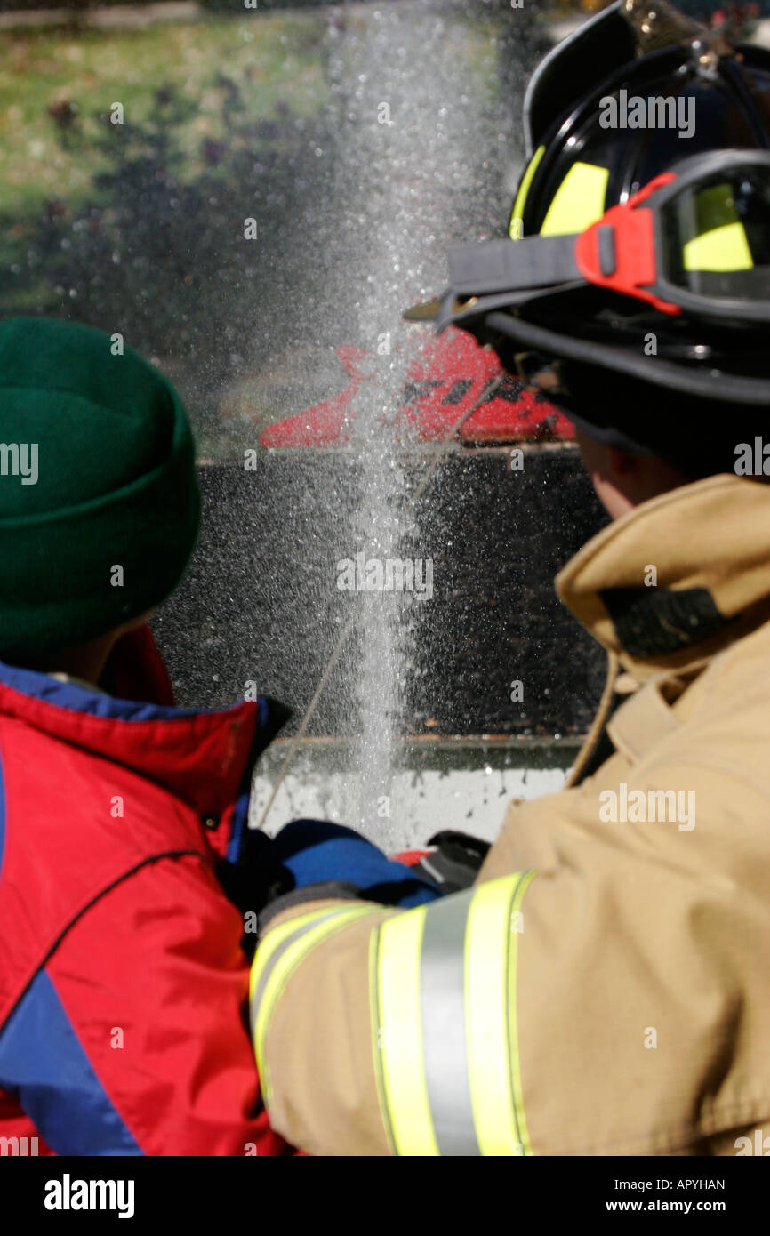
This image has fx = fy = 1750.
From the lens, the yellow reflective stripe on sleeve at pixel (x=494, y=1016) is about 1.146 m away.
